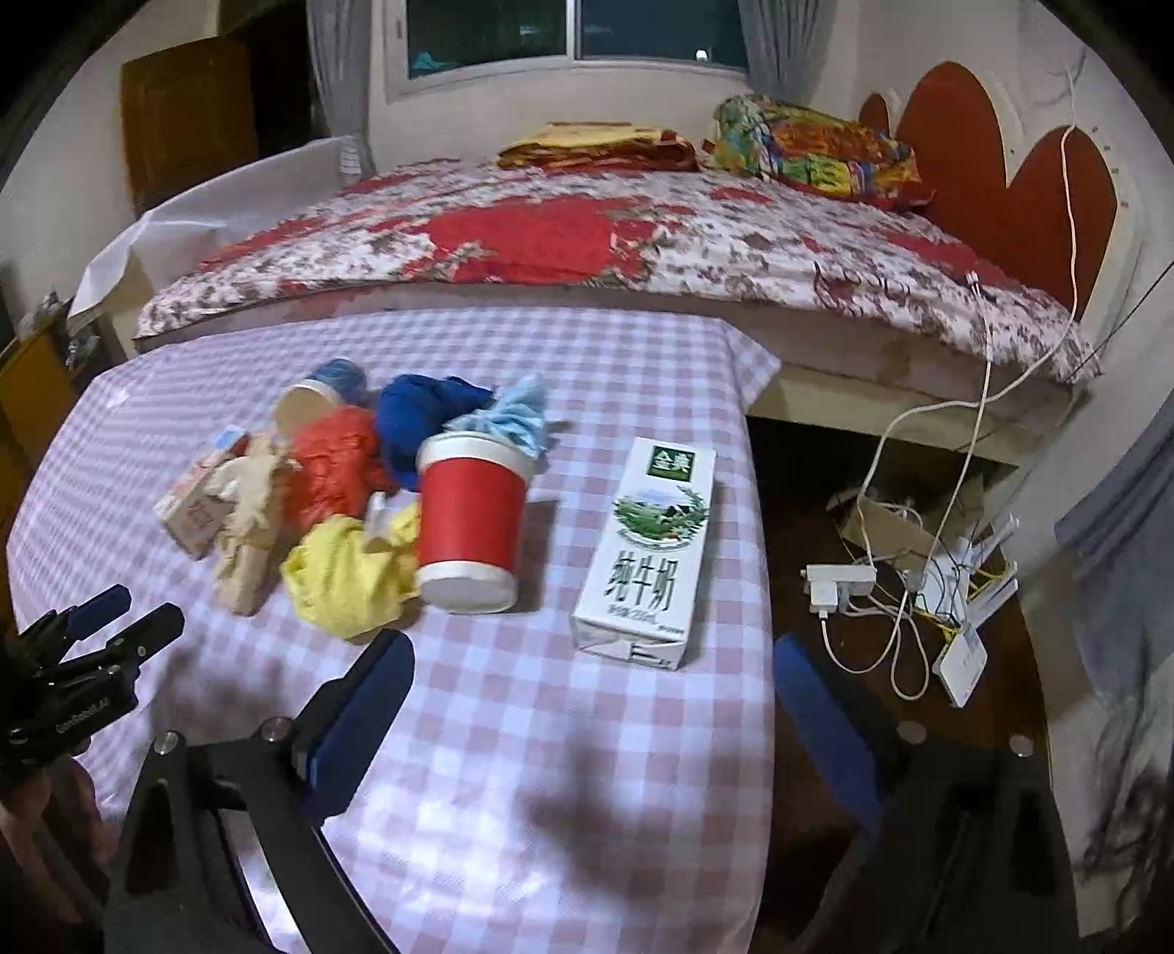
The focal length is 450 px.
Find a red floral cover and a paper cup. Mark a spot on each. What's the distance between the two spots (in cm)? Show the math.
Red floral cover: pixel (666, 233), depth ≈ 45.7 cm
Paper cup: pixel (475, 478), depth ≈ 22.5 cm
Offset across the image ≈ 34.0 cm
Depth offset = 45.7 - 22.5 = 23.2 cm
Total distance = √(offset across the image² + depth offset²) = √(34.0² + 23.2²) = 41.2 cm
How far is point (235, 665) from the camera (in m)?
0.210
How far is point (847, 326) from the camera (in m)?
0.464
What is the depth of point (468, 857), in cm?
15.3
